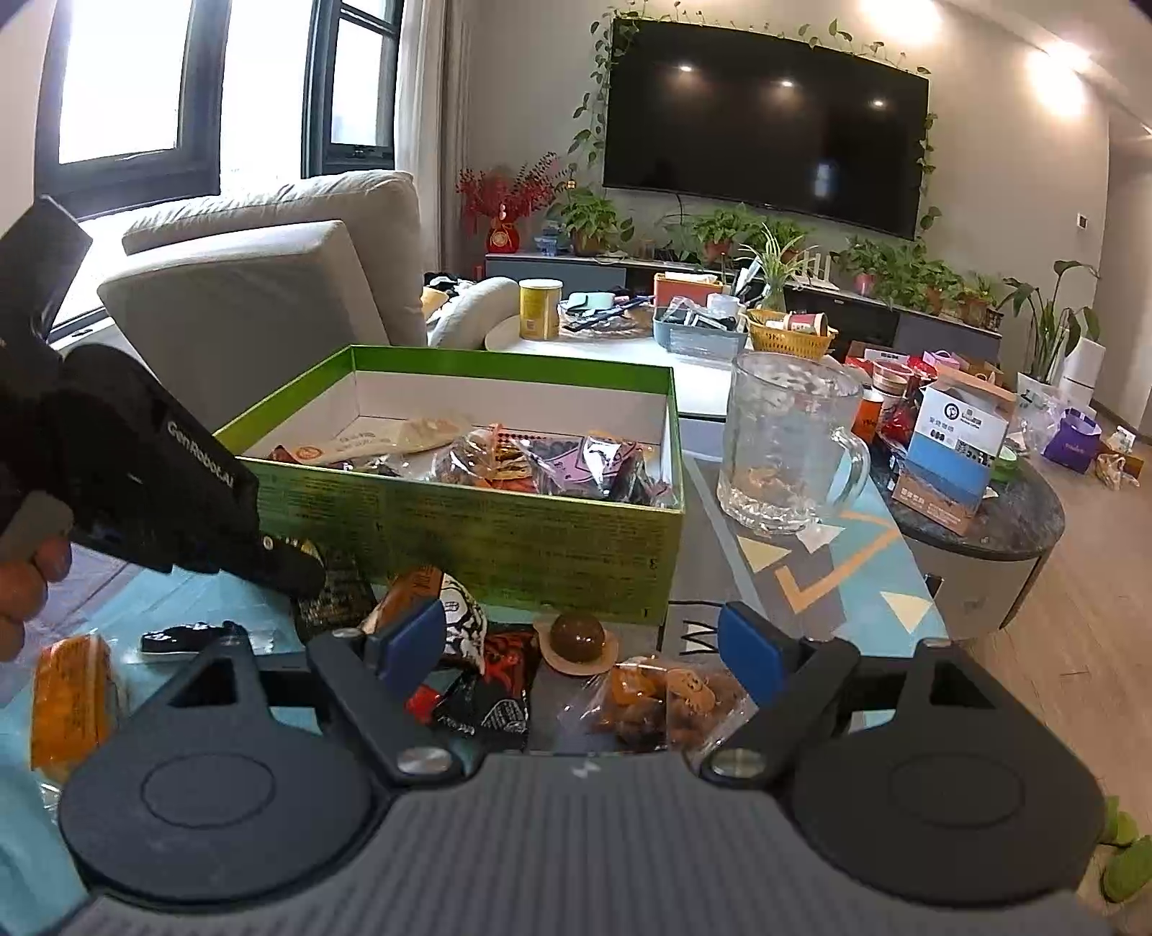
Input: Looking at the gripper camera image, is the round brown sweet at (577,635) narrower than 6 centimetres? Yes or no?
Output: Yes
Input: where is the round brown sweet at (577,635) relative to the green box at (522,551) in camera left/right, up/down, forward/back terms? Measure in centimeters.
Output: Right: 2.5 centimetres / down: 3.6 centimetres / back: 1.4 centimetres
